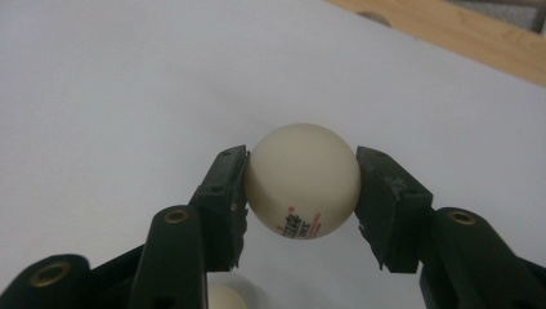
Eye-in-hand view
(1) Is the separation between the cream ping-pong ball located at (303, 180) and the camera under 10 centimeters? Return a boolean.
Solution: True
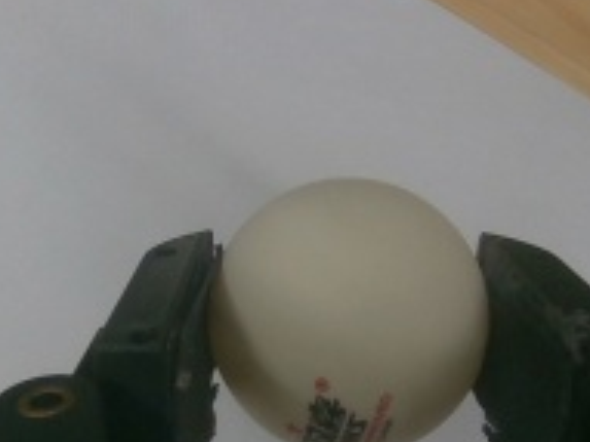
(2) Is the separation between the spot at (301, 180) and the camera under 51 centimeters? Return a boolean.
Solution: True
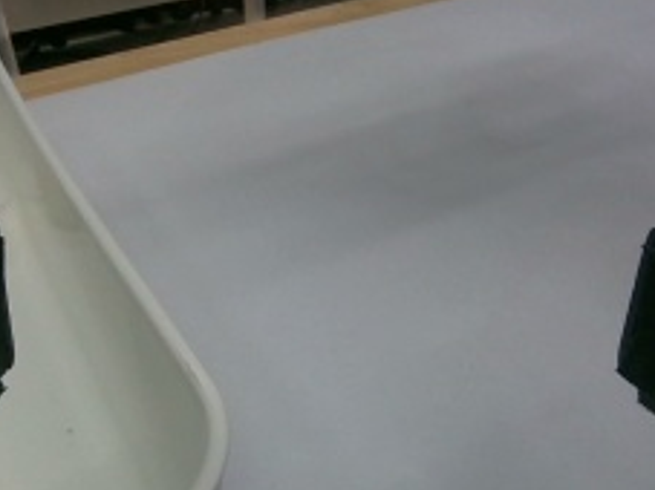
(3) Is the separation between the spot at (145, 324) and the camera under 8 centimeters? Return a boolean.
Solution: False
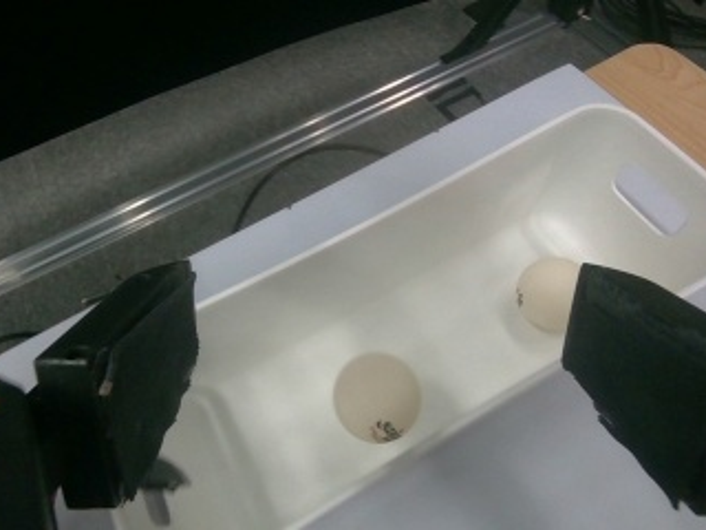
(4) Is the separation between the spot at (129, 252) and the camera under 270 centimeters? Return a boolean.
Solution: True
